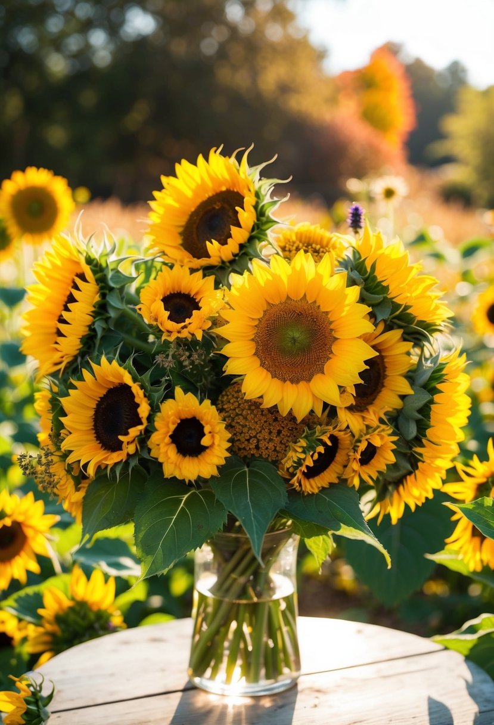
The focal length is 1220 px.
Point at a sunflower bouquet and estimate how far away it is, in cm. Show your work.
Location: (241, 399)
Endpoints: (194, 164), (295, 675)
Apparent span = √((295 − 194)² + (675 − 164)²) = 521 px
Real span ≈ 51.6 cm
Depth = focal length × real span / apparent span = 1220 × 51.6 / 521 = 120.8 cm
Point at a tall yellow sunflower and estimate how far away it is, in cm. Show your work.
Location: (295, 333)
Endpoints: (273, 257), (319, 415)
Apparent span = √((319 − 273)² + (415 − 257)²) = 165 px
Real span ≈ 15.7 cm
Depth = focal length × real span / apparent span = 1220 × 15.7 / 165 = 116.1 cm
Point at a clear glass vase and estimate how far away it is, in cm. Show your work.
Location: (245, 614)
Endpoints: (241, 694), (246, 536)
Apparent span = √((246 − 241)² + (694 − 536)²) = 158 px
Real span ≈ 17.4 cm
Depth = focal length × real span / apparent span = 1220 × 17.4 / 158 = 134.4 cm
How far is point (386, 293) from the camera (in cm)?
119.4
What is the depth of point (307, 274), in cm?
115.8
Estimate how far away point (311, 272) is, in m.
1.157
